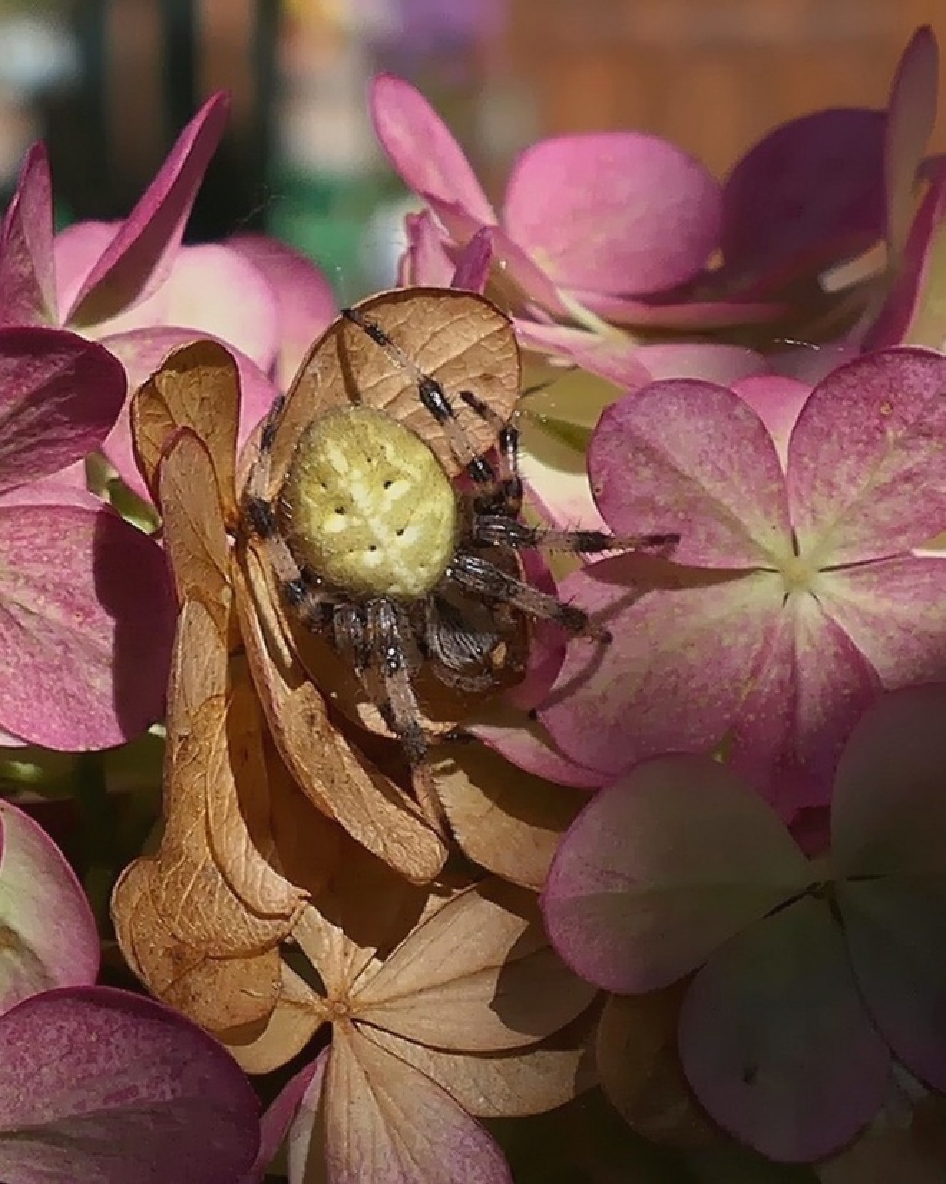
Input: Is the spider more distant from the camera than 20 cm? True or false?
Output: False.
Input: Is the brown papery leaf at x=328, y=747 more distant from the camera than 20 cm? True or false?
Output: False.
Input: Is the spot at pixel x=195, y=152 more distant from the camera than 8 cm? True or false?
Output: True.
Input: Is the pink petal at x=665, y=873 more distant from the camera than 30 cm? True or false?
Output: False.
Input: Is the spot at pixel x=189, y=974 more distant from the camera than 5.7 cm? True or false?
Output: True.
